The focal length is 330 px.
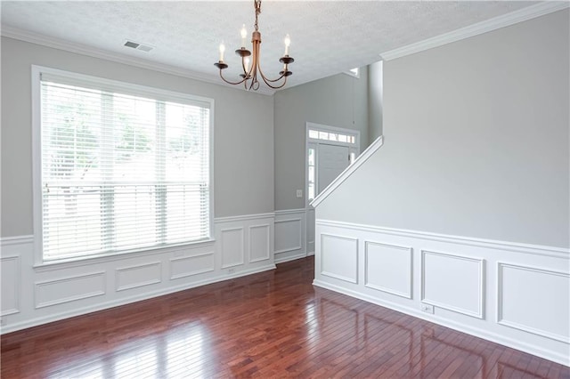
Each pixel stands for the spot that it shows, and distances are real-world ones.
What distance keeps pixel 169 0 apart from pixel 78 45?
1.50m

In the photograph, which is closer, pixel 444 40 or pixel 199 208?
pixel 444 40

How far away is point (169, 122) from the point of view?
4227mm

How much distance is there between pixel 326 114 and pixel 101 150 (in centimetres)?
416

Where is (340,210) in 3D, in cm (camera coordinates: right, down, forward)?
(71, 27, 424)

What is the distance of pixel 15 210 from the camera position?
10.5 feet

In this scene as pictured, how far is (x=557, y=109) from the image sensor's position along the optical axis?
2.65 metres

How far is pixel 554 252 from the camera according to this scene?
8.75 feet

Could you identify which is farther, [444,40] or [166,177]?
[166,177]

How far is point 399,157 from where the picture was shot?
3668 mm

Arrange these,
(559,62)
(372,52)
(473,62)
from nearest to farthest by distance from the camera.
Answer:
(559,62) < (473,62) < (372,52)

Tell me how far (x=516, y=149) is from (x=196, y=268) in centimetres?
385

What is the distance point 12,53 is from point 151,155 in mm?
1582

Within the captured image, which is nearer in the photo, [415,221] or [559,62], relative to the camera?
[559,62]

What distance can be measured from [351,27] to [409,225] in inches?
82.1

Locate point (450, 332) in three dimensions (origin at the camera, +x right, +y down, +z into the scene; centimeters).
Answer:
(156, 135, 314)

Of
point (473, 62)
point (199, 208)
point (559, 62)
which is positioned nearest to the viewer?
point (559, 62)

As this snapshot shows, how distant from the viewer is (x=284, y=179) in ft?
19.2

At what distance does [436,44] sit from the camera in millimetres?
3338

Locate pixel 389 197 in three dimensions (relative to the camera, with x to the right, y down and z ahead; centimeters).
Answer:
(118, 9, 375)

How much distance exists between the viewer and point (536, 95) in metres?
2.75

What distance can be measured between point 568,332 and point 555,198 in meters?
1.04

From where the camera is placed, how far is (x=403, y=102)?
3633mm
